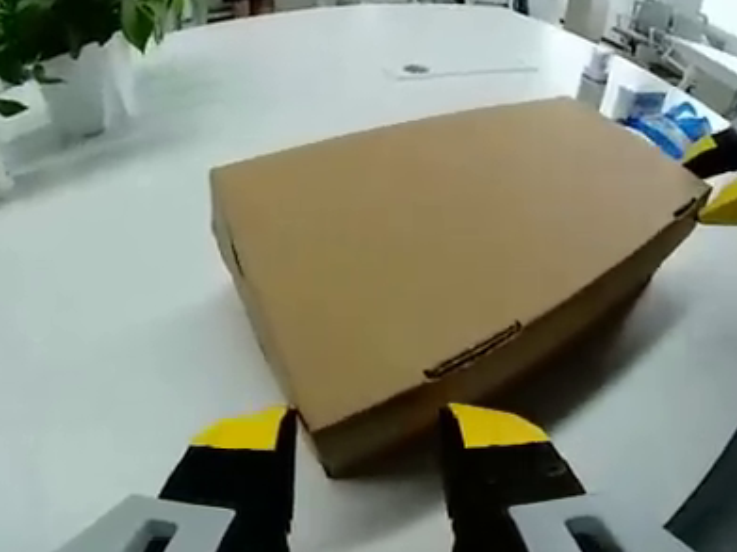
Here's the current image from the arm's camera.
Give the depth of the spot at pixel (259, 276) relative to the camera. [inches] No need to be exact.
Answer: around 6 inches
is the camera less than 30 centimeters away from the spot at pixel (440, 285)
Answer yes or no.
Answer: yes
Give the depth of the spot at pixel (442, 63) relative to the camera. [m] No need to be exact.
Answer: around 0.59 meters
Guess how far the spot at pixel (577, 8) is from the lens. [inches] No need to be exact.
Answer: around 141 inches
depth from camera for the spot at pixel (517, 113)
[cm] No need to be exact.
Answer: around 24 centimeters
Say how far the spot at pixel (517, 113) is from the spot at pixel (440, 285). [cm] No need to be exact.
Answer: around 17 centimeters
